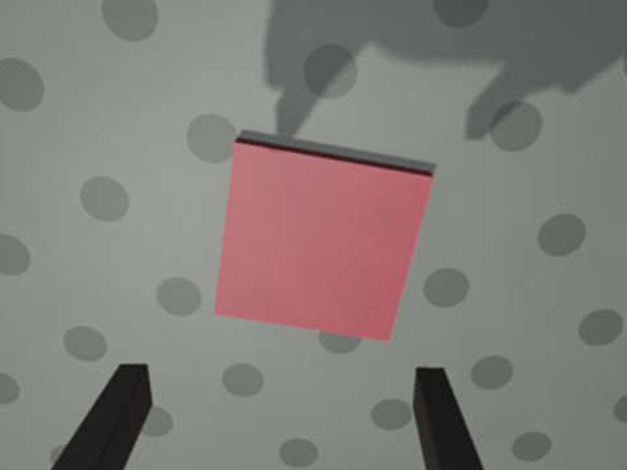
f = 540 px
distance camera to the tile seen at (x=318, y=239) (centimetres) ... 22
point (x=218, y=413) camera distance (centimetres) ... 28
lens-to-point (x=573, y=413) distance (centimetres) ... 27
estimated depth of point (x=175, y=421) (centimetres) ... 28
